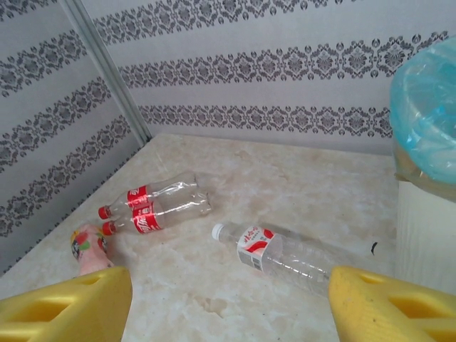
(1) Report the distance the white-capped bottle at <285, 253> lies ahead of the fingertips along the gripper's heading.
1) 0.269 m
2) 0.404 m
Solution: 1
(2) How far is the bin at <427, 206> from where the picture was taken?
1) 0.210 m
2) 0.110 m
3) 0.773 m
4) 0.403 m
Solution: 1
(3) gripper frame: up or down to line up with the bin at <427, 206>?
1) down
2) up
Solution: 1
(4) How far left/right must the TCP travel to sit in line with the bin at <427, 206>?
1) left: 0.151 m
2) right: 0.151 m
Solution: 2
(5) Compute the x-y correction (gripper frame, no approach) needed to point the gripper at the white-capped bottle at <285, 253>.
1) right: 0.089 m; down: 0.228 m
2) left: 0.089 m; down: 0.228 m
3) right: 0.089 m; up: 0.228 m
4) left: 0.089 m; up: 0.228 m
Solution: 1
